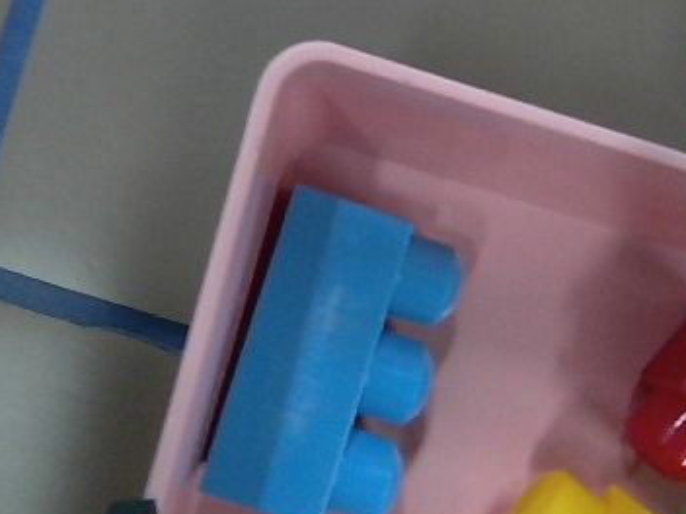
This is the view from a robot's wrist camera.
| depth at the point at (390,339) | 280 millimeters. |
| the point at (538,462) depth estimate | 311 millimeters. |
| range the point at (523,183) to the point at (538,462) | 99 millimeters. |
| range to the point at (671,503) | 316 millimeters. |
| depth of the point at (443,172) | 296 millimeters. |
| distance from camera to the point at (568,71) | 307 millimeters. |
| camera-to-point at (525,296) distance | 308 millimeters. |
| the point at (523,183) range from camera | 277 millimeters. |
